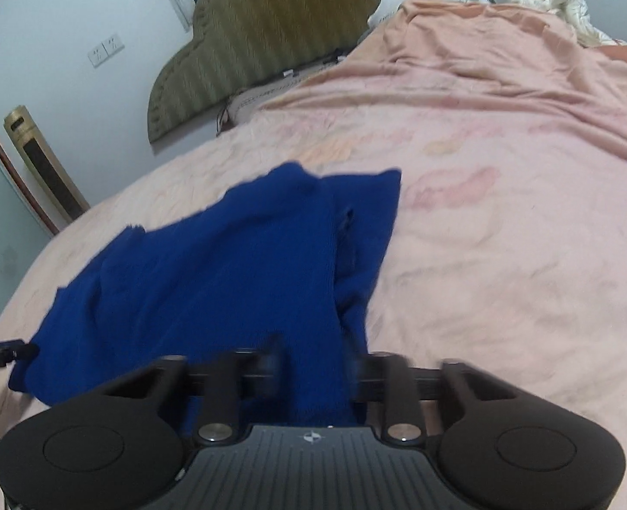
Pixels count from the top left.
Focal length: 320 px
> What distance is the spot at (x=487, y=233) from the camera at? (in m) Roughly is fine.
approximately 0.19 m
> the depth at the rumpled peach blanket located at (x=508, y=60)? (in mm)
approximately 371 mm
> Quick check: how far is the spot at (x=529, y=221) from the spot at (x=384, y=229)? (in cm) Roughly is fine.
approximately 11 cm
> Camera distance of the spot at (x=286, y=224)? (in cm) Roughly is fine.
approximately 22 cm
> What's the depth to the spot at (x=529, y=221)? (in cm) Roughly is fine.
approximately 18 cm
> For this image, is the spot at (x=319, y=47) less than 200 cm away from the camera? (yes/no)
yes
